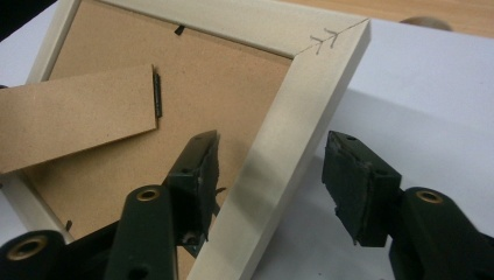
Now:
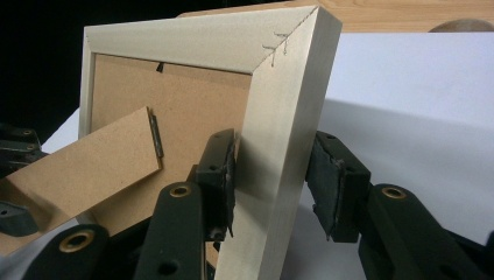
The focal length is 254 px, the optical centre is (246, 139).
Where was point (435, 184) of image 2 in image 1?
[392, 165]
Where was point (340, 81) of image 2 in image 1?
hidden
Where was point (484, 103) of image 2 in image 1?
[439, 95]
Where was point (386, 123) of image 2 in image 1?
[354, 104]
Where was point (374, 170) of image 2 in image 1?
hidden
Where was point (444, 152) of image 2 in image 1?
[403, 136]
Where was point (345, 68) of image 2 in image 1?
hidden
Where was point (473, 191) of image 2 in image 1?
[423, 173]
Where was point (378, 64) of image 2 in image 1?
hidden
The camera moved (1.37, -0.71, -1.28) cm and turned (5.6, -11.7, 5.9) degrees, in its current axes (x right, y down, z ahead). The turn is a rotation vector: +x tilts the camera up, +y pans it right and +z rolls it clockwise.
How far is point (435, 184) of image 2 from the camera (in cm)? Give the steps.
Same point in image 1: (392, 165)
Lens distortion: small
Without the rotation = (392, 165) rotated by (-5.6, 11.7, -5.9) degrees = (478, 176)
Parallax in x = 478 - 435 = 43 px
Pixels from centre = 478 - 246 = 232 px
Depth = (focal length * move right - pixels from centre * move ahead) / parallax = (254 * 1.37 - 232 * (-1.28)) / 43 = (347.98 - (-296.96)) / 43 = 644.94 / 43 = 15.0 cm
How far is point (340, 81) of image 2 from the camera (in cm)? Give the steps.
Same point in image 1: hidden, so can't triangulate
Depth ≈ 23.0 cm
